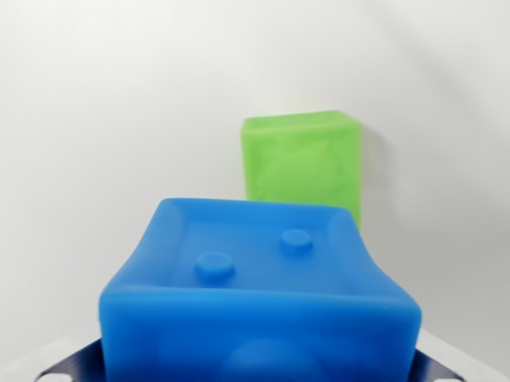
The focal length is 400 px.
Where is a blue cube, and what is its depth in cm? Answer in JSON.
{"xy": [295, 325], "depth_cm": 7.5}
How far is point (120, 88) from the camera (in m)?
0.224
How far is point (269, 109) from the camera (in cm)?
22.7
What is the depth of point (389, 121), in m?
0.229
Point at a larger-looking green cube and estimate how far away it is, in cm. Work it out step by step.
Pixel: (301, 157)
Edge pixels: (244, 167), (359, 168)
Size in the image = √((359 − 244)² + (168 − 167)²) = 115 px
Physical size ≈ 5.3 cm
Depth = focal length × physical size / size in the image = 400 × 5.3 / 115 = 18.4 cm
